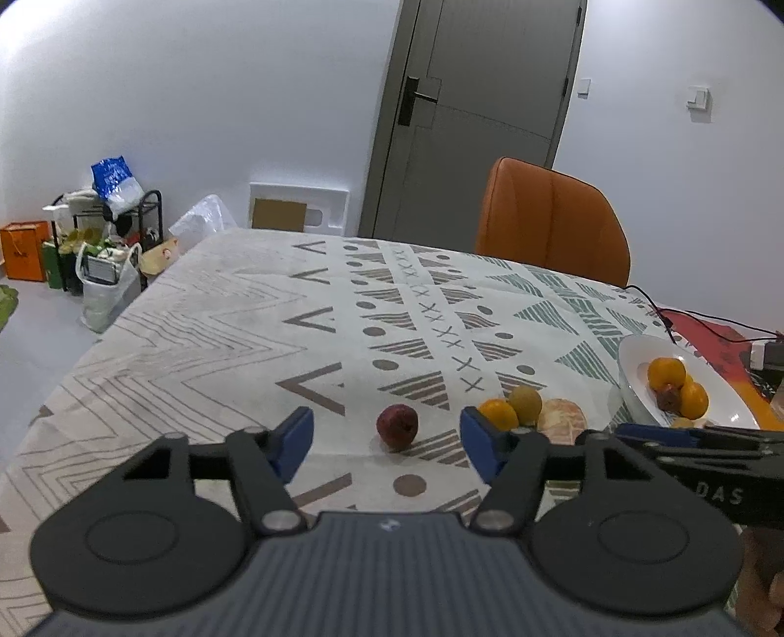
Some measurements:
Depth-wise, which is further back, the dark red fruit at [398, 421] or the white plate at [635, 368]?

In this photo, of the dark red fruit at [398, 421] and the white plate at [635, 368], the more distant one is the white plate.

What distance separates the small orange fruit at [662, 370] from the camera?

The distance from the camera to the small orange fruit at [662, 370] is 0.281 m.

How far from the camera would you say the rack at [151, 202] is?

In camera coordinates, the rack at [151, 202] has a depth of 1.408 m.

I'm wondering how far the white plate at [635, 368] is from the rack at [151, 202].

The rack at [151, 202] and the white plate at [635, 368] are 1.892 m apart.

